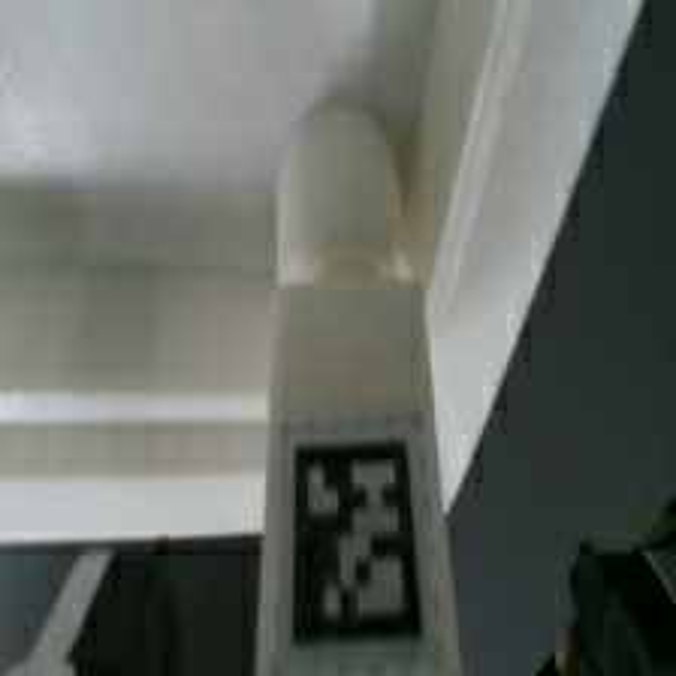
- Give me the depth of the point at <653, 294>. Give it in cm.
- 16.0cm
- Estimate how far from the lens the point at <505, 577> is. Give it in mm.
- 253mm
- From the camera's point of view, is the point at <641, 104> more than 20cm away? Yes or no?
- no
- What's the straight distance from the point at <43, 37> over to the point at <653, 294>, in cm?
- 17.9cm
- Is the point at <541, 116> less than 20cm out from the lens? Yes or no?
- yes
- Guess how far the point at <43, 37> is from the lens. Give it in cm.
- 9.6cm
